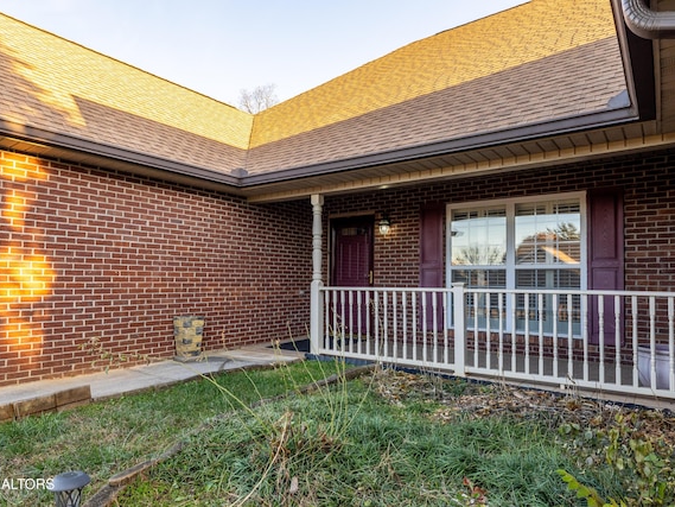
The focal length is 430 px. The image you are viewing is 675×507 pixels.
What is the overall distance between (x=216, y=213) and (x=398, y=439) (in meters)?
4.91

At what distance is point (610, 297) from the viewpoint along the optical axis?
5169mm

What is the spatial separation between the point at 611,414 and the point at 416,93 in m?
5.17

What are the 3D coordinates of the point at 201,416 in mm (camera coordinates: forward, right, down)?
(3578, -1154, 1370)

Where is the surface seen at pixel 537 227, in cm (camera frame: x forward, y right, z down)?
(600, 278, -36)

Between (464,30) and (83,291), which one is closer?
(83,291)

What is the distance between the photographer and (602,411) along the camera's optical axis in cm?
361

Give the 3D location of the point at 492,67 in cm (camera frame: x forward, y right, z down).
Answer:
(633, 228, -274)

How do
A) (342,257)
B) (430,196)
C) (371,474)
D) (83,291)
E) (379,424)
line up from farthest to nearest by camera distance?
(342,257) → (430,196) → (83,291) → (379,424) → (371,474)

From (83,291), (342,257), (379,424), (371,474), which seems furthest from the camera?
(342,257)

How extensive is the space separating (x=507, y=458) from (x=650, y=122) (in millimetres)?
3187

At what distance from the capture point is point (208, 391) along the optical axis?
4406mm

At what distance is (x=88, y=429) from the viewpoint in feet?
10.8

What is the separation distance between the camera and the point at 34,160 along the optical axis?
4774mm

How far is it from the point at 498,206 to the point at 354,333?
130 inches

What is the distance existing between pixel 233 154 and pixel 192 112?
51.0 inches

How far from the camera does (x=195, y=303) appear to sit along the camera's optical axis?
641cm

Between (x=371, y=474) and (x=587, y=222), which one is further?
(x=587, y=222)

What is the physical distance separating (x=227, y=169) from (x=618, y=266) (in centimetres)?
564

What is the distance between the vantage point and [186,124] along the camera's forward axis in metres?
7.34

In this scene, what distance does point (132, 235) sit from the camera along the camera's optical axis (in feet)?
18.6

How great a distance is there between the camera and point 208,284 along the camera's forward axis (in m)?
6.59

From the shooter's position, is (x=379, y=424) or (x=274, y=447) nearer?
(x=274, y=447)
